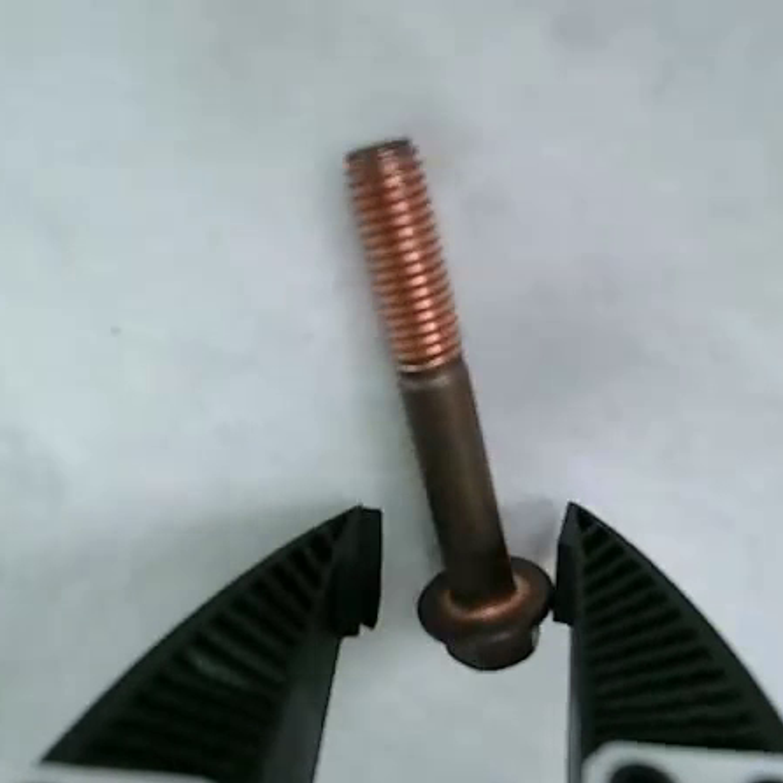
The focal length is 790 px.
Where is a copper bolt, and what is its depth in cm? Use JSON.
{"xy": [436, 404], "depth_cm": 11.2}
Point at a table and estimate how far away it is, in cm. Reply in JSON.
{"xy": [78, 264], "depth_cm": 10.7}
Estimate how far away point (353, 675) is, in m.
0.142
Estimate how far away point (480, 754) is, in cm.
15.2
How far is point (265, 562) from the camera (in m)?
0.112
